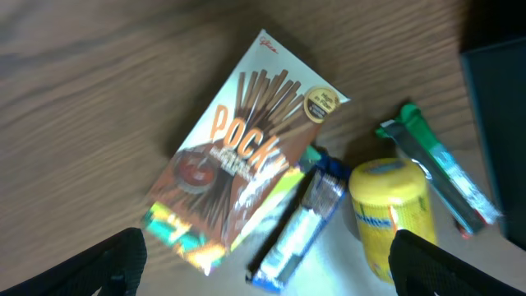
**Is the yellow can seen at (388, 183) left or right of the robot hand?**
Right

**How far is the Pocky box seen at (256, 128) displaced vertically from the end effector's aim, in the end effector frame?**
Up 0.3cm

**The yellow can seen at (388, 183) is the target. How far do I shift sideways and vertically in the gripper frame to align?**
Right 9.0cm / down 3.6cm

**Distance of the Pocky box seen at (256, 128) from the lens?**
18.3cm

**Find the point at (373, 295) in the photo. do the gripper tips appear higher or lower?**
Higher

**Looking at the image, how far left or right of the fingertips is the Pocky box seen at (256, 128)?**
Left 0.5cm

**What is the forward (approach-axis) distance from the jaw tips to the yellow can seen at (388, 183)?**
9.1cm

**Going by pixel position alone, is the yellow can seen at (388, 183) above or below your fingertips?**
Above

